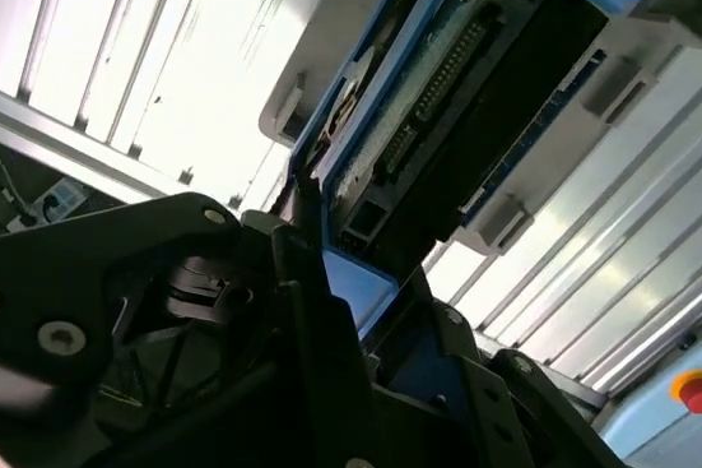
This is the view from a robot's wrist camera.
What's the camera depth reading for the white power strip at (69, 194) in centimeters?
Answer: 123
